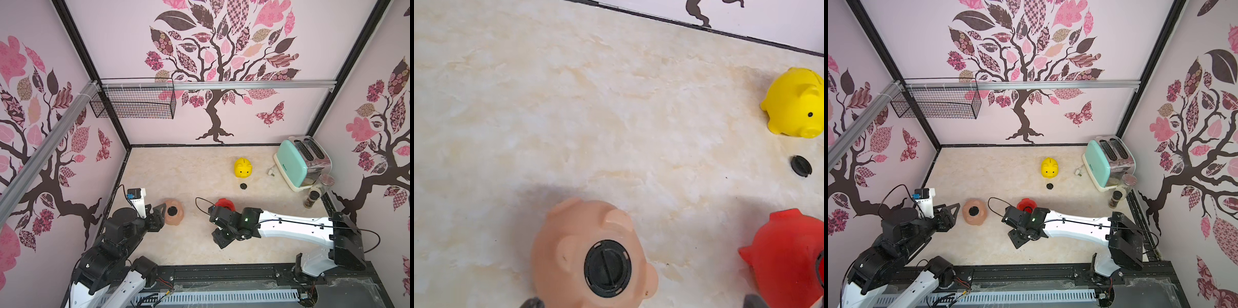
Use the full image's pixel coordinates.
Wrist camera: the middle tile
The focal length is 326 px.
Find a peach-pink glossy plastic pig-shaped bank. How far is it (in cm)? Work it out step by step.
Location: (594, 268)
Endpoints: (536, 292), (639, 242)
Apparent size = √((639 - 536)² + (292 - 242)²) = 114 px
Physical size ≈ 9.8 cm
Depth = focal length × physical size / apparent size = 326 × 9.8 / 114 = 28.0 cm
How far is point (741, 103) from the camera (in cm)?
61.0
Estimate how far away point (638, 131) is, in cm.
50.2
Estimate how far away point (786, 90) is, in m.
0.55
